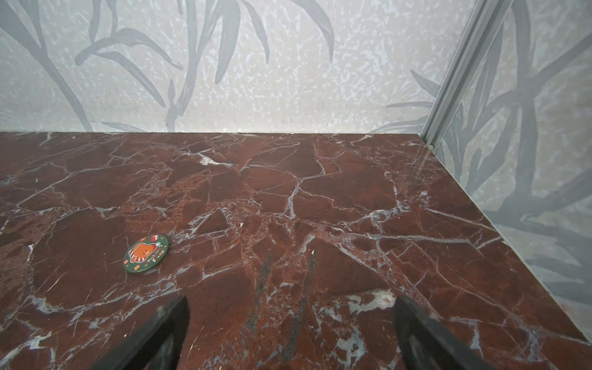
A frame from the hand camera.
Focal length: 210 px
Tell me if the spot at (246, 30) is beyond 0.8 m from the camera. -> no
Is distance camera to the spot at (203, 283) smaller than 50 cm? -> yes
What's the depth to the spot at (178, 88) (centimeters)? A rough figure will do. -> 45 cm
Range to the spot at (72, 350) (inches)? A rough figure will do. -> 7 in
